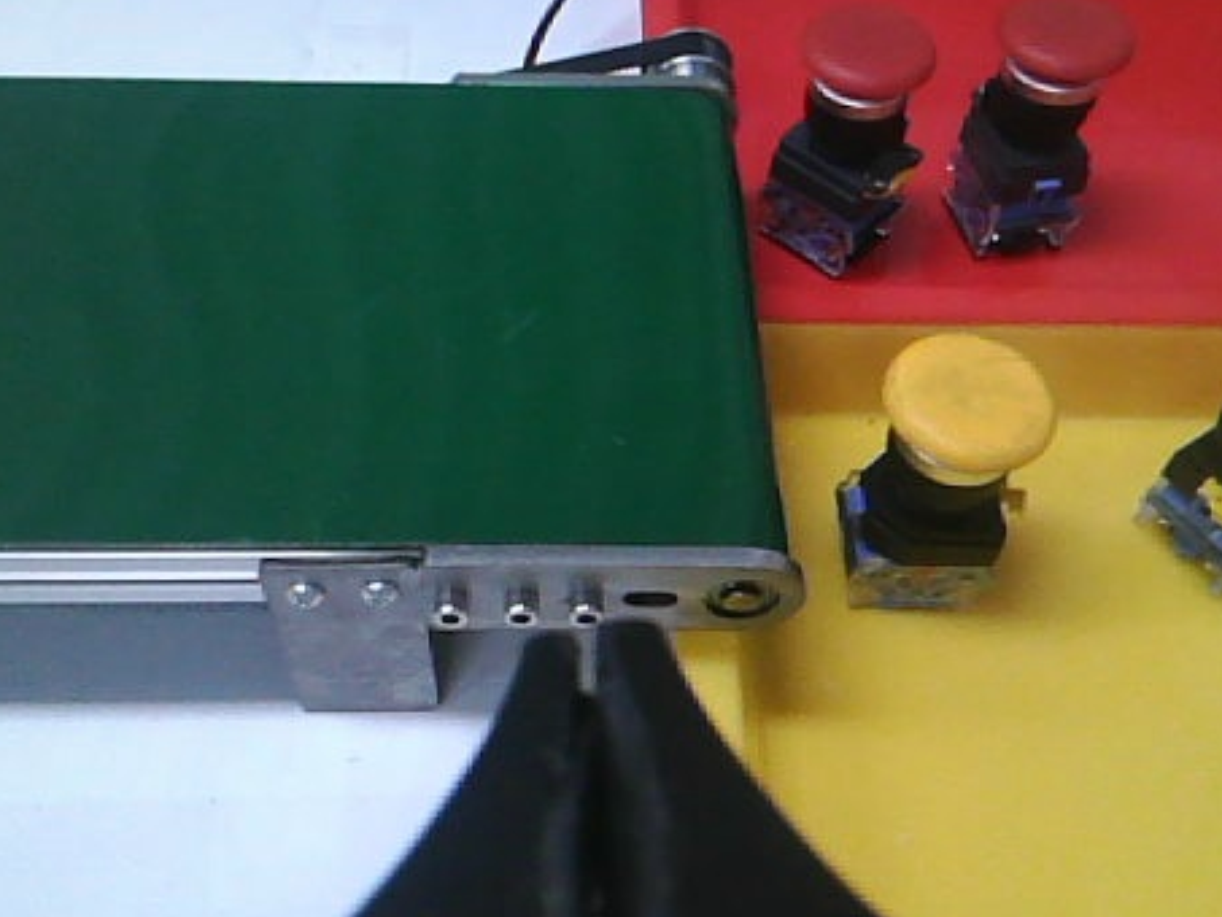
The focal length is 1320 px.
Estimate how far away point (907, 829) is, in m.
0.307
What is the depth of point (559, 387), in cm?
30.2
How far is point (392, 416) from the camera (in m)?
0.295
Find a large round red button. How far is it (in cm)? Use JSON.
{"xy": [869, 52], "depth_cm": 36.7}
